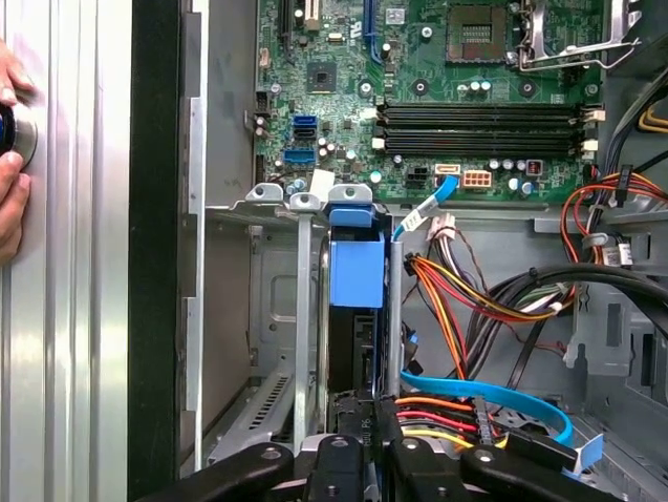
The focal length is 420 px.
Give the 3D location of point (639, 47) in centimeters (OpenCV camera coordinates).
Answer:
(19.4, -12.9, 26.3)

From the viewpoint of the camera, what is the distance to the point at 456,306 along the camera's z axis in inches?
12.03

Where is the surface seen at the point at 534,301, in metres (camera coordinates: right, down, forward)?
(0.135, 0.034, 0.277)

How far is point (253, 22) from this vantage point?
12.05 inches

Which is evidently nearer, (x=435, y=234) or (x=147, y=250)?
(x=147, y=250)

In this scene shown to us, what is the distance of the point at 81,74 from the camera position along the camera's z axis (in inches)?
13.27

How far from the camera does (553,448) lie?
124mm

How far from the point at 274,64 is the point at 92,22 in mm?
161

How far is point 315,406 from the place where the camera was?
0.173m

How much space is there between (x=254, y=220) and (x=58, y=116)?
0.718 ft

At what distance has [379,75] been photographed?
0.302 meters

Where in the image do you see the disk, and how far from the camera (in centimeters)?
(357, 274), 16.5 centimeters

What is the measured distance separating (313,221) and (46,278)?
0.289 metres

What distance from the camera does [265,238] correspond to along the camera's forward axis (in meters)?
0.323

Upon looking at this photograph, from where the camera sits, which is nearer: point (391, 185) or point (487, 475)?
point (487, 475)

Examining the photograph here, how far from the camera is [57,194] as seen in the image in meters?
0.341

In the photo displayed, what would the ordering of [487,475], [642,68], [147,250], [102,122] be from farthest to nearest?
1. [102,122]
2. [642,68]
3. [147,250]
4. [487,475]

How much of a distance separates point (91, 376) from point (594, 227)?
400mm
